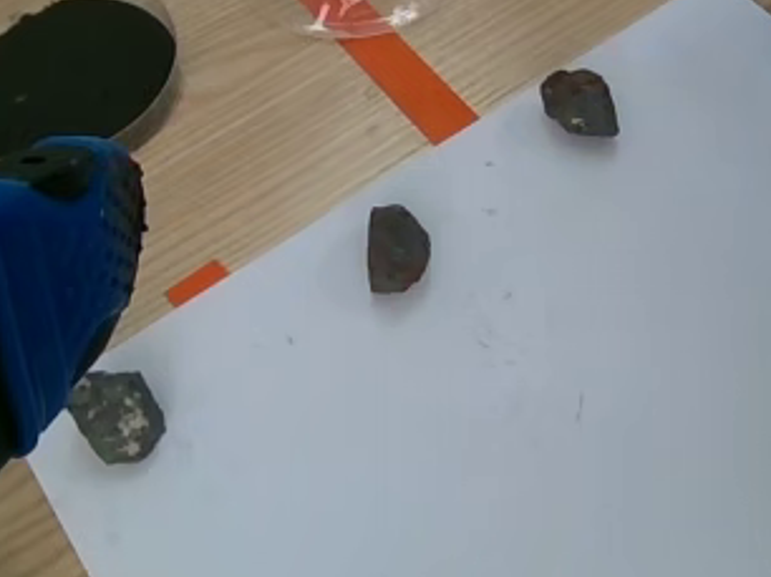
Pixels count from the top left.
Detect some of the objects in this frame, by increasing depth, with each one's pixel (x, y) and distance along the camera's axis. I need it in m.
1. dark rock: [117, 414]; 0.268 m
2. dark rock: [399, 253]; 0.296 m
3. dark rock: [580, 102]; 0.327 m

